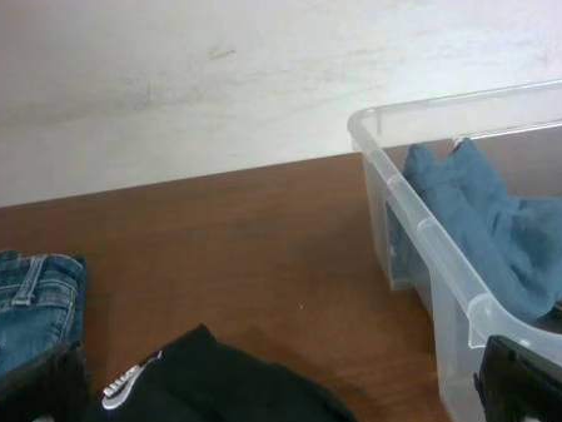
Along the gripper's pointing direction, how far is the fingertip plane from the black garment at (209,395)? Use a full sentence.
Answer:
To be level with the black garment at (209,395), the gripper must still advance 3.8 in.
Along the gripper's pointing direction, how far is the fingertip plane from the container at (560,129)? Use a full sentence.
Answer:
To be level with the container, the gripper must still advance 11.4 in.
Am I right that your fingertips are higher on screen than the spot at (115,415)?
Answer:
Yes.
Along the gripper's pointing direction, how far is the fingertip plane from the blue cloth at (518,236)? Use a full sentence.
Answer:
To be level with the blue cloth at (518,236), the gripper must still advance 7.5 in.
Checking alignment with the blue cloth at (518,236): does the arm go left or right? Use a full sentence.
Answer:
Relative to my fingers, the blue cloth at (518,236) is on my right.
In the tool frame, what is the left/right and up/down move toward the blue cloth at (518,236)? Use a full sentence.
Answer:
To center the blue cloth at (518,236) on the tool axis, the gripper moves 6.7 in right and 2.8 in down.
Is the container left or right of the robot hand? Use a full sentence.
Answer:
The container lies to the gripper's right.
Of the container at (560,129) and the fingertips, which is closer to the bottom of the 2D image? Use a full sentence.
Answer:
The fingertips are nearer the bottom of the 2D image than the container at (560,129).
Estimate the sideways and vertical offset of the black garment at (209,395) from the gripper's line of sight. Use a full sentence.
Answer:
In the wrist camera view, aligning the jaws with the black garment at (209,395) takes a move of 1.8 in left and 5.0 in down.
